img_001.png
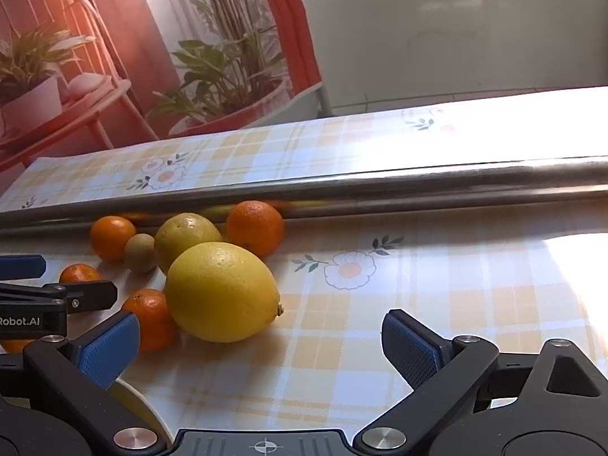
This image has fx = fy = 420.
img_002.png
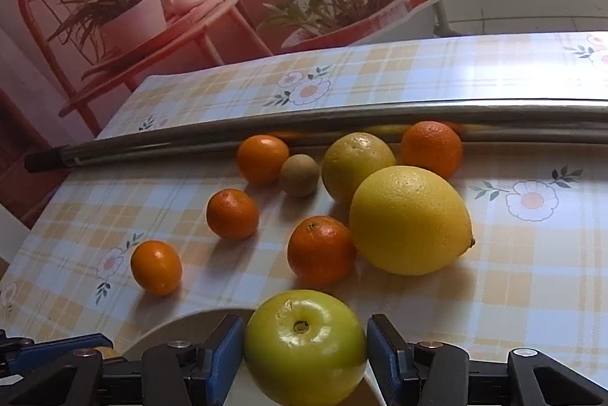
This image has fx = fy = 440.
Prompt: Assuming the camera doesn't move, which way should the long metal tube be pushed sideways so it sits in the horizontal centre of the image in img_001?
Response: left

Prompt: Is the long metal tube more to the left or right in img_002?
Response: right

